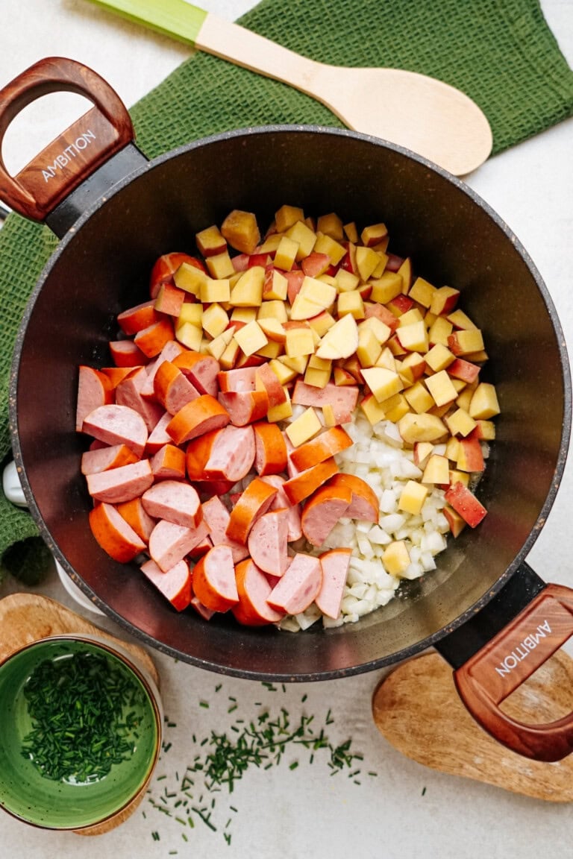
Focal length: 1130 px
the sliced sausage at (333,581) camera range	52.6 cm
